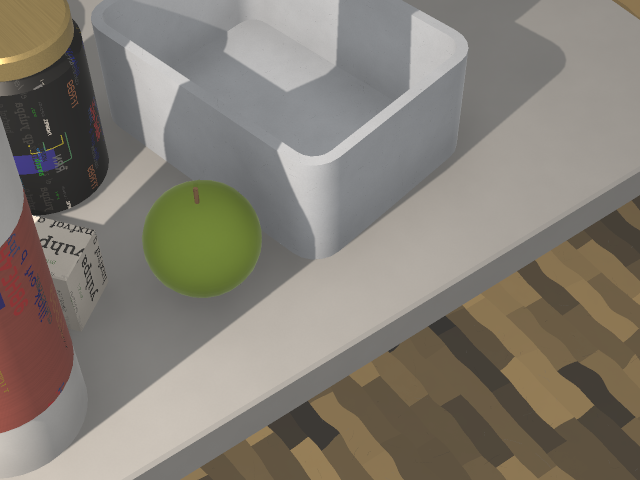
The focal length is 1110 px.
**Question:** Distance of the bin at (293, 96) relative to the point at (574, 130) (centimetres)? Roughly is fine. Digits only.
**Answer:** 17

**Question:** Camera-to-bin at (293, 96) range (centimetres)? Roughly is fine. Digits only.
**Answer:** 69

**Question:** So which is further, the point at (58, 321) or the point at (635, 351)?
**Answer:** point at (635, 351)

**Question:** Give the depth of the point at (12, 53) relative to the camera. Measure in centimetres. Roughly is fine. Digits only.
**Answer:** 54

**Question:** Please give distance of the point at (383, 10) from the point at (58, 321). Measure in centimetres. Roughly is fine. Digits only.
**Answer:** 27

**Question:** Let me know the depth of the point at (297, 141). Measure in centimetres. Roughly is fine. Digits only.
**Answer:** 66

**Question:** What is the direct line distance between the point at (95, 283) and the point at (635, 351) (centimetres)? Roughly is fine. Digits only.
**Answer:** 99

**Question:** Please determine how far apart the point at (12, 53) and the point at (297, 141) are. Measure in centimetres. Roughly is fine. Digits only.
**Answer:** 19

